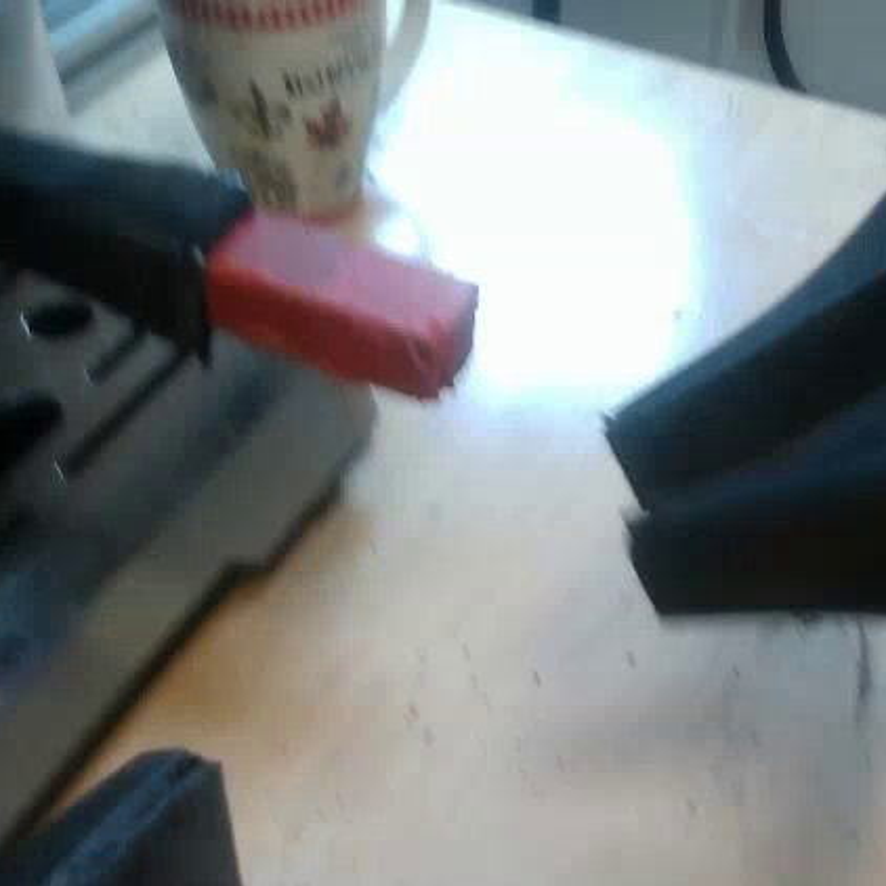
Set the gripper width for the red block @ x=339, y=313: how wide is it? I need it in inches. 0.9 in
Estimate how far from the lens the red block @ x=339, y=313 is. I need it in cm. 22.7 cm
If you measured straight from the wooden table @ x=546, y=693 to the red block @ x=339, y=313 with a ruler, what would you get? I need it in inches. 6.3 in
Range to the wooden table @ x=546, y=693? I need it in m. 0.361 m
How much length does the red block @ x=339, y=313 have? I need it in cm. 4.9 cm
